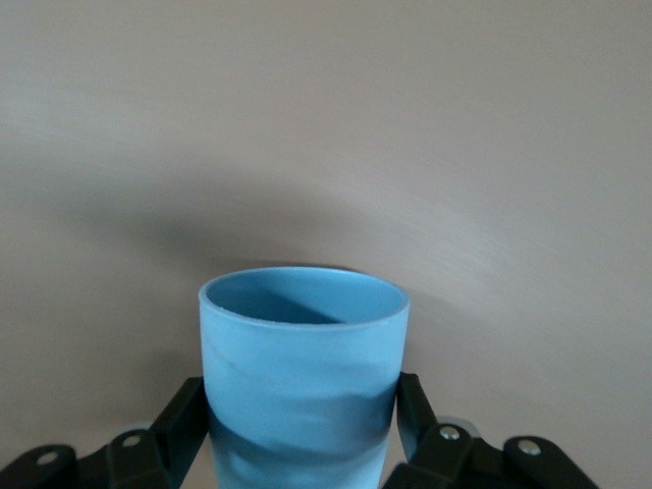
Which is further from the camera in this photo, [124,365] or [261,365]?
[124,365]

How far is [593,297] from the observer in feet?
0.608

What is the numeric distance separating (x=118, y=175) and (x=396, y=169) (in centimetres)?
13.0

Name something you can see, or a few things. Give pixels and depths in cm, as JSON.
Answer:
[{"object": "light blue cup", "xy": [303, 378], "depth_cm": 11.6}]

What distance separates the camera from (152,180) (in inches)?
7.23

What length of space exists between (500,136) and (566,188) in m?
0.040

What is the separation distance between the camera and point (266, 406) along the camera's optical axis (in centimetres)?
11.8

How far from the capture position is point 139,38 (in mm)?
181

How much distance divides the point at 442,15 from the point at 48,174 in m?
0.198

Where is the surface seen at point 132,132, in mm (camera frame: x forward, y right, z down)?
(183, -91, -53)

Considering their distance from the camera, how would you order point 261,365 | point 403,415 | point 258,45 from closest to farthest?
point 261,365 → point 403,415 → point 258,45

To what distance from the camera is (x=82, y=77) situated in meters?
0.182

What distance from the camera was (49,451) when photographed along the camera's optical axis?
10.4 cm

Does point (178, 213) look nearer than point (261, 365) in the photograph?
No

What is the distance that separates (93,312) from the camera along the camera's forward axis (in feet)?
0.612

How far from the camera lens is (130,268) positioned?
186 millimetres

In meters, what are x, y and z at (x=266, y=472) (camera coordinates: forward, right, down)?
(0.123, -0.020, 0.071)

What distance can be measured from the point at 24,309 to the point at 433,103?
0.216 meters
